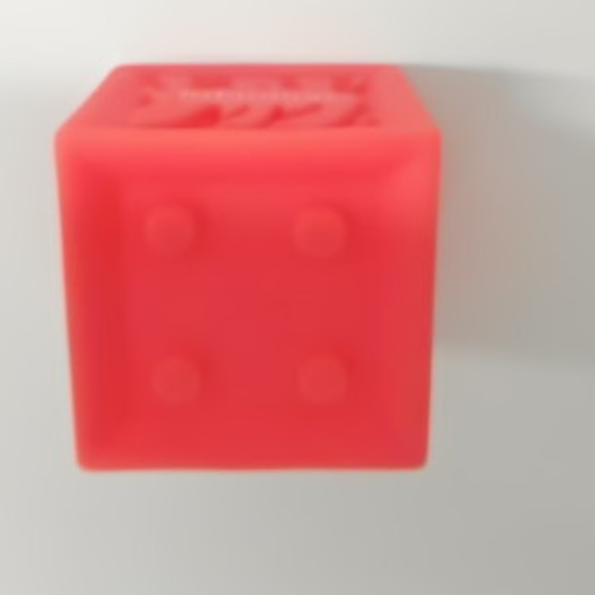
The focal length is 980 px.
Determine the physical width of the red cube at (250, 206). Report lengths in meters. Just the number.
0.053
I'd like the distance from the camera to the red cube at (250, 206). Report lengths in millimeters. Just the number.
141
